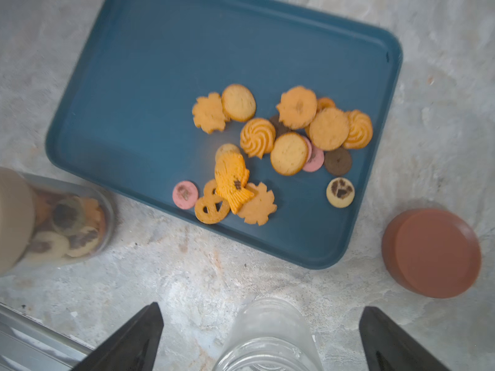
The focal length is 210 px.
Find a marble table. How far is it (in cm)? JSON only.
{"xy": [454, 96], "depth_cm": 23.6}
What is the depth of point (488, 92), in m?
0.234
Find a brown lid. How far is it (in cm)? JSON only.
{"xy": [432, 254], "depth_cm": 20.3}
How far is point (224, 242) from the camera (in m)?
0.241
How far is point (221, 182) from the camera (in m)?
0.217
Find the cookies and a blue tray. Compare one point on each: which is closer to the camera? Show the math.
Cookies: at (293, 138), depth ≈ 21.9 cm
Blue tray: at (126, 96), depth ≈ 26.7 cm
Compare the depths: 21.9 < 26.7
Closer: cookies
